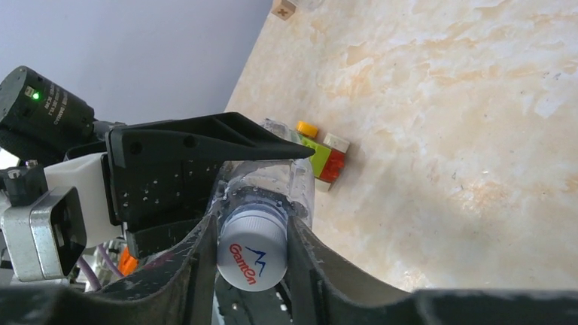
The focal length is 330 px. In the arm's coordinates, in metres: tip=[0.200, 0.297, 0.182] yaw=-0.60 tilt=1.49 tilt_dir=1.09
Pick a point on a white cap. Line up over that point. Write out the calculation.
White cap: pixel (252, 244)
Spot straight below the gripper: (254, 221)
Offset right in the picture ≈ 0.005 m
Offset up in the picture ≈ -0.012 m
Picture right, in the arm's axes = (cos(yaw), sin(yaw)) = (cos(-0.60), sin(-0.60)) = (0.825, -0.565)
Picture up, in the arm's axes = (-sin(yaw), cos(yaw)) = (0.565, 0.825)
Move = offset right * picture right + offset up * picture up = 0.005 * (0.825, -0.565) + (-0.012) * (0.565, 0.825) = (-0.003, -0.013) m
Target = tip + move = (0.200, 0.297) + (-0.003, -0.013) = (0.197, 0.284) m
Distance to move = sqrt((-0.003)^2 + (-0.013)^2) = 0.013 m
Lined up already (within 0.02 m)? 0.013 < 0.02, so yes
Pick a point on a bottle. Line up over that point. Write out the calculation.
Bottle: pixel (263, 189)
Spot straight below the gripper: (254, 221)
Offset right in the picture ≈ -0.004 m
Offset up in the picture ≈ 0.022 m
Picture right, in the arm's axes = (cos(yaw), sin(yaw)) = (cos(-0.60), sin(-0.60)) = (0.825, -0.565)
Picture up, in the arm's axes = (-sin(yaw), cos(yaw)) = (0.565, 0.825)
Move = offset right * picture right + offset up * picture up = -0.004 * (0.825, -0.565) + 0.022 * (0.565, 0.825) = (0.009, 0.020) m
Target = tip + move = (0.200, 0.297) + (0.009, 0.020) = (0.209, 0.317) m
Distance to move = sqrt(0.009^2 + 0.020^2) = 0.022 m
Lined up already (within 0.02 m)? 0.022 >= 0.02, so no
